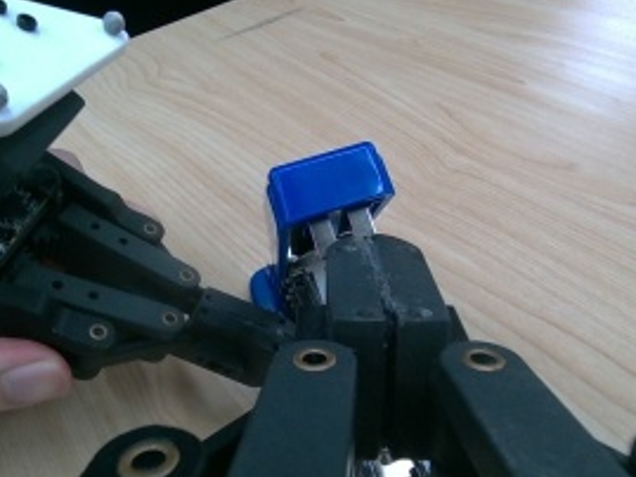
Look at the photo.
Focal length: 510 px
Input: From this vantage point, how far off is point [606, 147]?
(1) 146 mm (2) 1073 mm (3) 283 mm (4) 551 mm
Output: 3
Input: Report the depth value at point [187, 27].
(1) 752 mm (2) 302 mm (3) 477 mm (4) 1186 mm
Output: 3
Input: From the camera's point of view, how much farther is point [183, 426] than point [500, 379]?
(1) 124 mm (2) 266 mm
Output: 1
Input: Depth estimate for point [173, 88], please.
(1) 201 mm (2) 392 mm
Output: 2
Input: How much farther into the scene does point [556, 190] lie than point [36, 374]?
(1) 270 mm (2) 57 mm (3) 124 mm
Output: 3
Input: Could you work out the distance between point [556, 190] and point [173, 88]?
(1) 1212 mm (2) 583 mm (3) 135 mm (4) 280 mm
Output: 4
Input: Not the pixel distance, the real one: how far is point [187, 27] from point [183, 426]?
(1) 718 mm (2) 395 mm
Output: 2
